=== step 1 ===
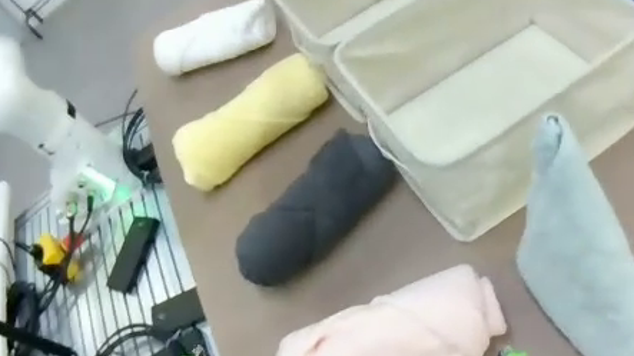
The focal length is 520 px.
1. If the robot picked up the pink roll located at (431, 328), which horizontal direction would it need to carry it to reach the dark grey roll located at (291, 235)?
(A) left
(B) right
(A) left
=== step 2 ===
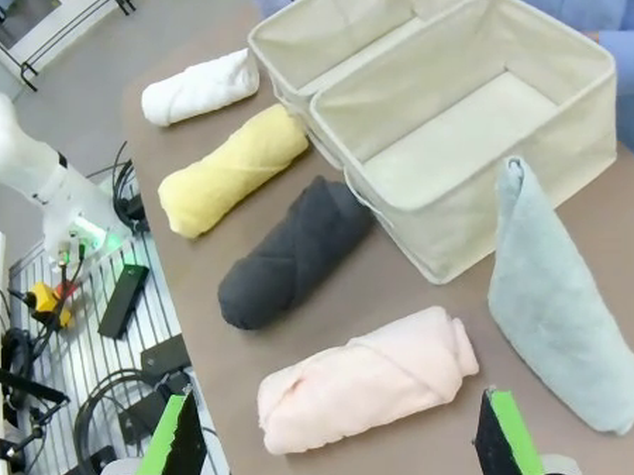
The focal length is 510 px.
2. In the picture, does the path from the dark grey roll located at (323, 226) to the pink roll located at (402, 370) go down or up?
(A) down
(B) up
(A) down
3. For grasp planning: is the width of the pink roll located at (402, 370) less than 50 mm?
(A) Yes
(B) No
(B) No
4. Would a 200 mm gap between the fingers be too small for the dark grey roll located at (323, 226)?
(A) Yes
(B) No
(B) No
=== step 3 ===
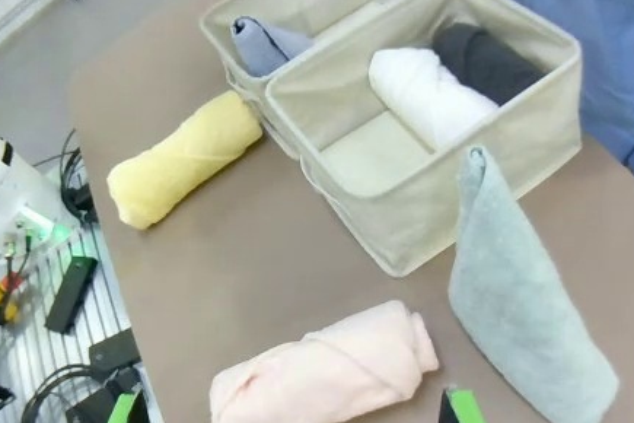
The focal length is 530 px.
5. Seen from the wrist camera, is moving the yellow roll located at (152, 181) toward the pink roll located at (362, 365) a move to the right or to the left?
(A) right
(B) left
(A) right
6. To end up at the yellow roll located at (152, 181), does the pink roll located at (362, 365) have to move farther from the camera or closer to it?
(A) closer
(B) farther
(B) farther
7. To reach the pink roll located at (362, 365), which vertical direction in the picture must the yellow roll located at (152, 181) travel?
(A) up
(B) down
(B) down
